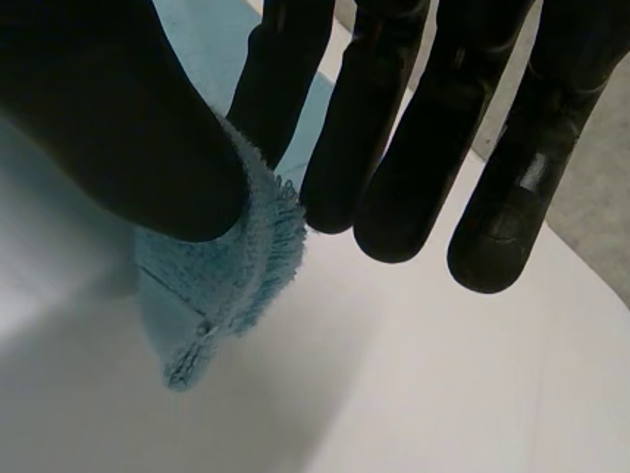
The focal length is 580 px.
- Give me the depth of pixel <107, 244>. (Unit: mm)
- about 219 millimeters
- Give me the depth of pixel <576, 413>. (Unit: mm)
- about 373 millimeters
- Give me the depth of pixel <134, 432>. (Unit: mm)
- about 174 millimeters
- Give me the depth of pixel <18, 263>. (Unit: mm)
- about 190 millimeters
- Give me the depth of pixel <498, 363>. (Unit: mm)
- about 348 millimeters
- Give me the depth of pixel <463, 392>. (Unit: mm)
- about 303 millimeters
